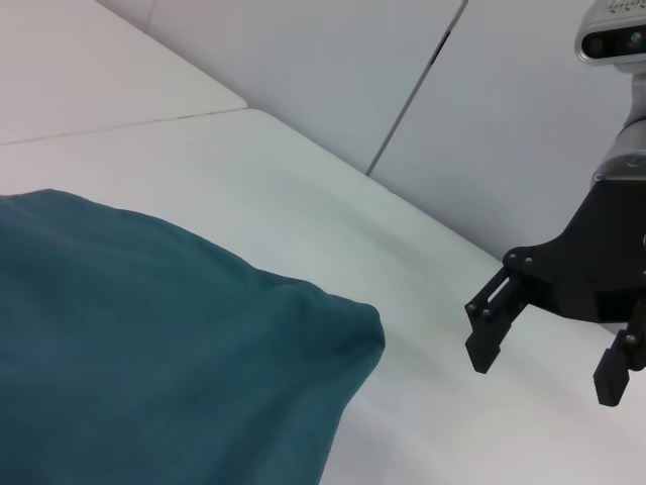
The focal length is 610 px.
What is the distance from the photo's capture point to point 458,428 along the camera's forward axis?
1.433ft

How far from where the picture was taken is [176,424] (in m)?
0.253

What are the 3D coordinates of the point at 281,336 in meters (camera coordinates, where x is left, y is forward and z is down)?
(0.020, 0.342, 0.050)

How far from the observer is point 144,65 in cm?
76.6

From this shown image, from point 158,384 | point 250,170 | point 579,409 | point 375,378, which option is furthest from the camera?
point 250,170

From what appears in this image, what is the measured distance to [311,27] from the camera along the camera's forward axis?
2.617 feet

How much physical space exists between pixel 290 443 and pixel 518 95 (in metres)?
0.579

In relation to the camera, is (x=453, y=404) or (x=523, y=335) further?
(x=523, y=335)

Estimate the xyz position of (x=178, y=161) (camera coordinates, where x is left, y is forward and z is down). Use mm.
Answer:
(131, 586, -82)

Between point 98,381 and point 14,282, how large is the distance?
3.09 inches

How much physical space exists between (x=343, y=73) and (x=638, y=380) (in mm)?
498

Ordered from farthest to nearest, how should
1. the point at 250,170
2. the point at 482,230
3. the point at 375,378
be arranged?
the point at 482,230
the point at 250,170
the point at 375,378

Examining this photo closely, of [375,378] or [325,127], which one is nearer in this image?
[375,378]

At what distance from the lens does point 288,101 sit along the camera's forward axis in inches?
32.93

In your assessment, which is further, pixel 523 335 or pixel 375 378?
pixel 523 335

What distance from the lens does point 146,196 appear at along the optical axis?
504 mm

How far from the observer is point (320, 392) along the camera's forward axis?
31.9 cm

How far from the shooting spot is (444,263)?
2.244 ft

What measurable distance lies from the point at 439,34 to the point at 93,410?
64.1 centimetres

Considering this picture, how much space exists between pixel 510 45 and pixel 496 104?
0.067m

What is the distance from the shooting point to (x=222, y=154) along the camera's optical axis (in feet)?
2.130

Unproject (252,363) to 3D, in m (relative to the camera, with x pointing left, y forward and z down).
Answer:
(0.032, 0.313, 0.059)

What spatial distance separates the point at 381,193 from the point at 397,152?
0.062 metres
